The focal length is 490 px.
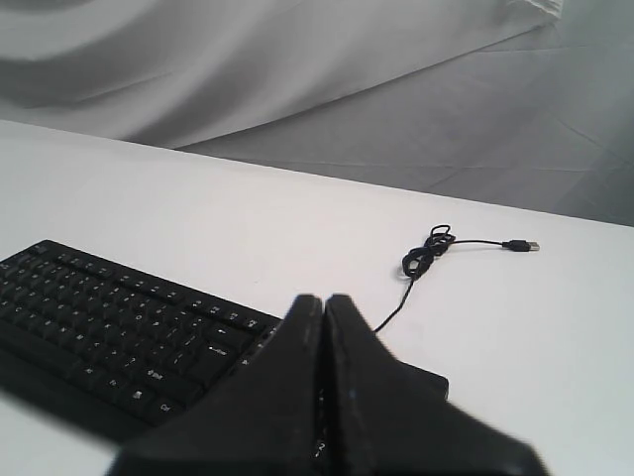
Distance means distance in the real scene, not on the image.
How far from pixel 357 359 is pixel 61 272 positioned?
0.450 m

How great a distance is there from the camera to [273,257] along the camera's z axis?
0.521 metres

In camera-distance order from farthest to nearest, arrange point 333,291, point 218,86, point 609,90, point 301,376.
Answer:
point 218,86, point 609,90, point 333,291, point 301,376

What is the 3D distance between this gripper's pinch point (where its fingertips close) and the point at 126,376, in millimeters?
275

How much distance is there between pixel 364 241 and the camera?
547 mm

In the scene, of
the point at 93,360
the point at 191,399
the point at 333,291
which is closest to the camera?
the point at 191,399

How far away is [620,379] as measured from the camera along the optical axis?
1.194 ft

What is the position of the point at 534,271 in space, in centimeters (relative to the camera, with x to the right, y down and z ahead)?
(21.7, 5.3, 49.0)

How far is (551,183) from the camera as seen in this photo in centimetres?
89.9

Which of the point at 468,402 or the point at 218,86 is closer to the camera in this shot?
the point at 468,402

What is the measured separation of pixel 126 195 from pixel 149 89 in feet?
1.315

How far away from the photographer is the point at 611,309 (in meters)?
0.436

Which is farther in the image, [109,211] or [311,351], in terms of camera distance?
[109,211]

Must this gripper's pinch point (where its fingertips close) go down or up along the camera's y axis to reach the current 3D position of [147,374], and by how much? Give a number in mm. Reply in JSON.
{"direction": "down", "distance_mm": 77}

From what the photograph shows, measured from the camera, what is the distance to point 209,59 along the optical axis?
920mm

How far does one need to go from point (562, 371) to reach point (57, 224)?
1.800 feet

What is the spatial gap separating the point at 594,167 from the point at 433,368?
25.88 inches

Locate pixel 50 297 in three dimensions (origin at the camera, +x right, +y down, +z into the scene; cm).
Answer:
(-23.1, 6.9, 42.7)

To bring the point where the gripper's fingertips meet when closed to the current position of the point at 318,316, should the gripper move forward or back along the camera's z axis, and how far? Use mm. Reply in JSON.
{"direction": "back", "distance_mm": 19}

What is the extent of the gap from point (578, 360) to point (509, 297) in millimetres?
83

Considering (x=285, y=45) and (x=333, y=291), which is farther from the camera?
(x=285, y=45)

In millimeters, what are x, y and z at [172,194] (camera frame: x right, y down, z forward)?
(-195, -31, 665)

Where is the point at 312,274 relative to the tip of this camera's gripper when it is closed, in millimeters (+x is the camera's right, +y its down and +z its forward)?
(-6, 23, 372)

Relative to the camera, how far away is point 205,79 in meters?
0.949

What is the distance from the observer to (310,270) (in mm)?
499

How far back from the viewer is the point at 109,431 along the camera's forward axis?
0.313 m

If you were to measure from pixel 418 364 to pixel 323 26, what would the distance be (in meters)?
0.647
